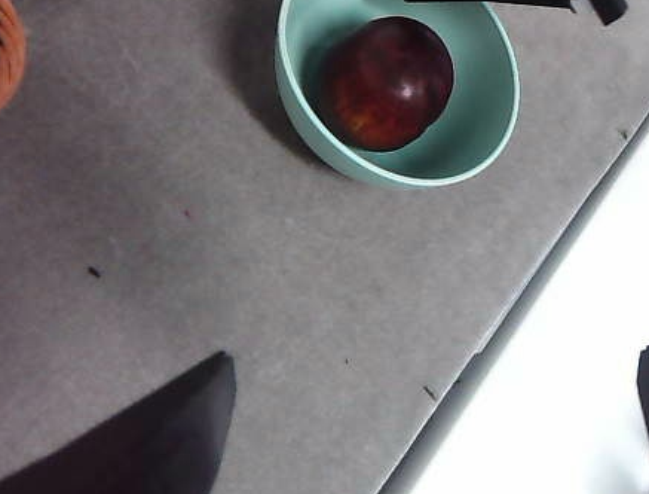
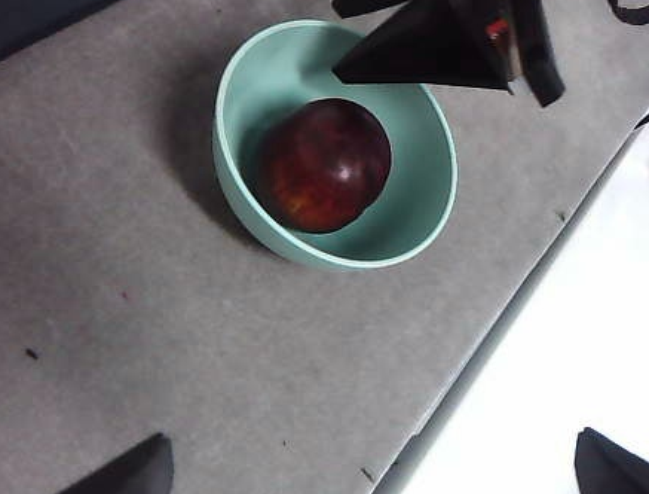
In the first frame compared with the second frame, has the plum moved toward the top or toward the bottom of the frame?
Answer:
Toward the top
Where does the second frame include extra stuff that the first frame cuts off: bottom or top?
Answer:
Top
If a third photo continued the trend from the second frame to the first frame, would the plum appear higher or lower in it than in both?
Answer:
Higher
